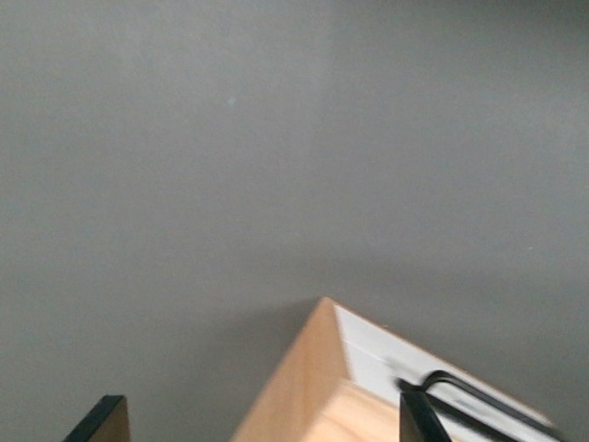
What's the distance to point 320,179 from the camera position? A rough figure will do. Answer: Point 320,179 sits about 55 centimeters away.
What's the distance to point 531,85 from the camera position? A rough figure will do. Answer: Point 531,85 sits about 53 centimeters away.
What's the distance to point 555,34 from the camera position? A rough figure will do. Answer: Point 555,34 sits about 52 centimeters away.
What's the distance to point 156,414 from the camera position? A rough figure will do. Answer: Point 156,414 sits about 61 centimeters away.
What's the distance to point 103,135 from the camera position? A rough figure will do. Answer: Point 103,135 sits about 54 centimeters away.
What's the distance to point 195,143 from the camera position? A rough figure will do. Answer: Point 195,143 sits about 54 centimeters away.
